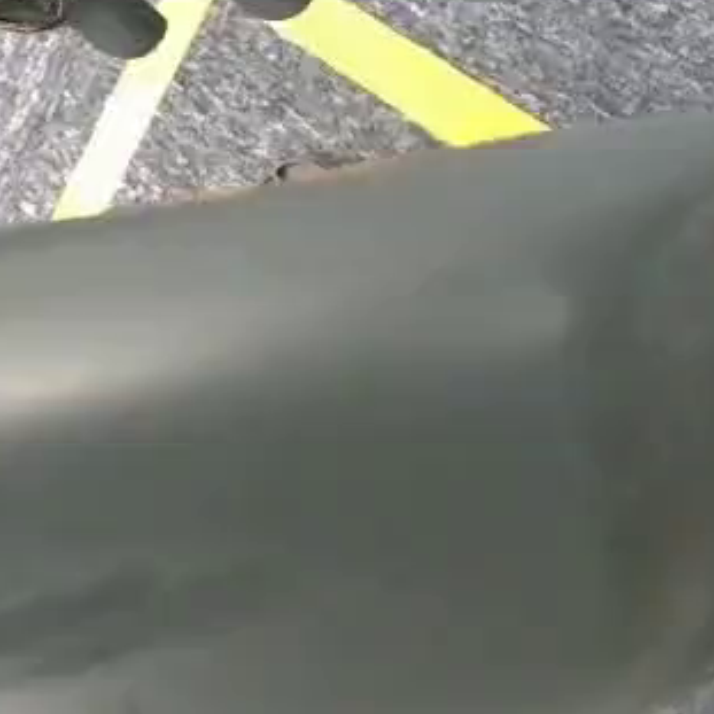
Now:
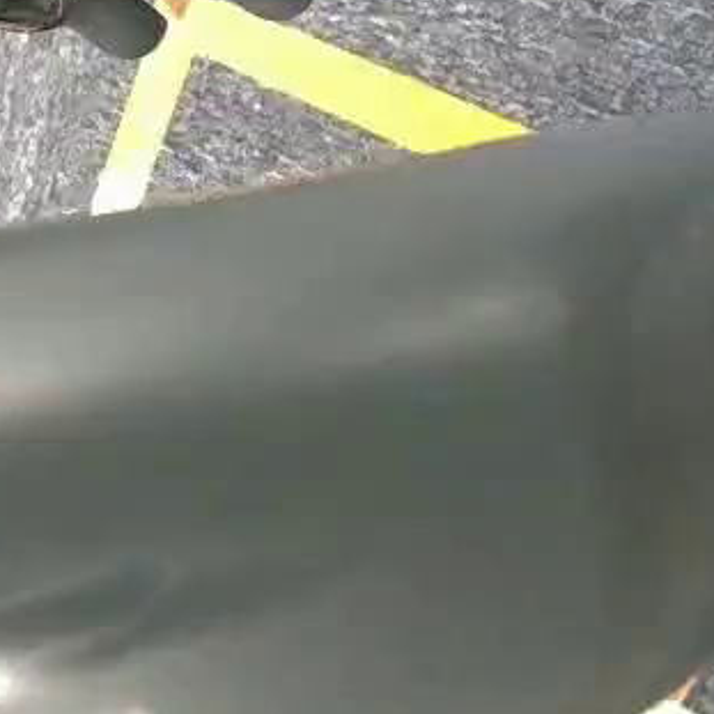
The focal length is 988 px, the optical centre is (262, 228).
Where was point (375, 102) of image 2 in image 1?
[390, 70]
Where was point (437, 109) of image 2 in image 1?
[450, 87]
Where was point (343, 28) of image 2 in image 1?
out of view
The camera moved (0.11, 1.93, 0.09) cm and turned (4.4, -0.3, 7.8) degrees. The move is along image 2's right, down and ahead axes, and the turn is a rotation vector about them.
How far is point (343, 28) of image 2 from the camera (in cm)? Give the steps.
In image 1: out of view, so can't triangulate
Estimated depth ≈ 65.0 cm
